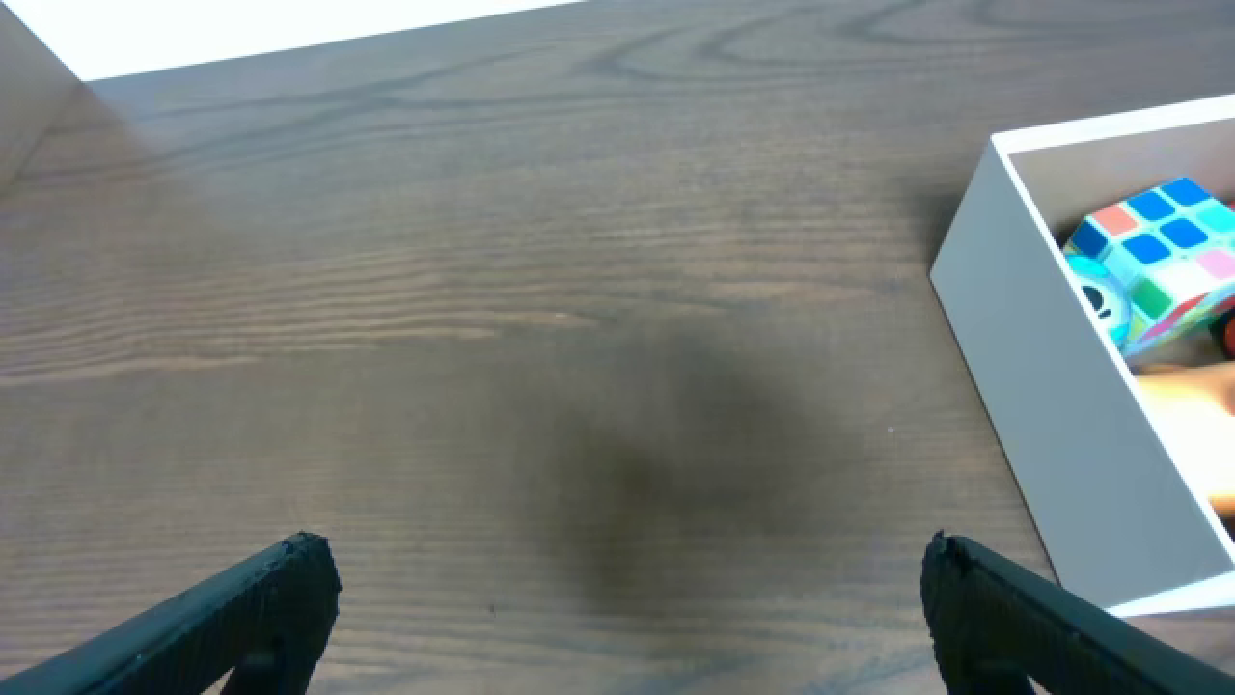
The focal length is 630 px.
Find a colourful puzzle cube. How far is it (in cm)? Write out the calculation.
Pixel: (1160, 238)
Edges: (1133, 196), (1194, 323)
Size in the image = √((1194 − 1133)² + (323 − 196)²) = 141 px
Actual size ≈ 6.5 cm
Depth = focal length × actual size / size in the image = 630 × 6.5 / 141 = 29.0 cm
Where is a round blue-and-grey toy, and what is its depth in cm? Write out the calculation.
Pixel: (1104, 290)
Edges: (1082, 255), (1128, 333)
Size in the image = √((1128 − 1082)² + (333 − 255)²) = 91 px
Actual size ≈ 3.9 cm
Depth = focal length × actual size / size in the image = 630 × 3.9 / 91 = 27.0 cm
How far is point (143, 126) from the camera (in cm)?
54.7
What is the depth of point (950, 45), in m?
0.454
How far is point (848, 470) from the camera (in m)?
0.308
